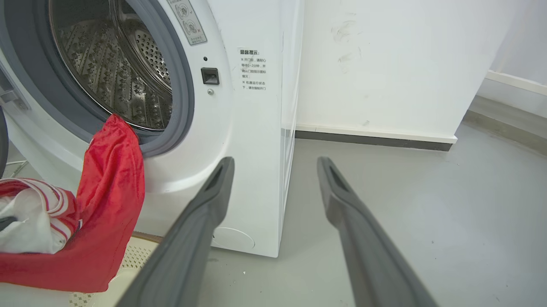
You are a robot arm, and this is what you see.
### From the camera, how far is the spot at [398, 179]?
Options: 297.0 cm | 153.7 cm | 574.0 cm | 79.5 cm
79.5 cm

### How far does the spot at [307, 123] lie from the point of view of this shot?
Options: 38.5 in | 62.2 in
38.5 in

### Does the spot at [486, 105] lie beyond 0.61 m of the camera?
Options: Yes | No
Yes

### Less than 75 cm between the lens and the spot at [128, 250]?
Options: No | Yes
Yes

